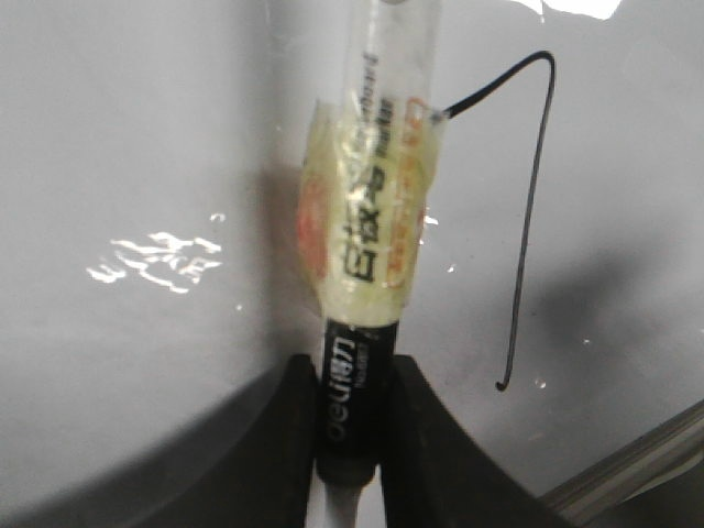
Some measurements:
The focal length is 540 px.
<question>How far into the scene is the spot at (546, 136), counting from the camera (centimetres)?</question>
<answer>16.9</answer>
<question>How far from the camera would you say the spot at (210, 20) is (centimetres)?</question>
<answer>10.3</answer>
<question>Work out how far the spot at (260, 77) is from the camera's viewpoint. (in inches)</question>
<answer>4.4</answer>
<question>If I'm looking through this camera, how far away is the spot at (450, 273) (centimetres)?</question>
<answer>15.9</answer>
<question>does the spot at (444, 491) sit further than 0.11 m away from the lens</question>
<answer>no</answer>
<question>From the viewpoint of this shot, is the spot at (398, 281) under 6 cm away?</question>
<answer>no</answer>
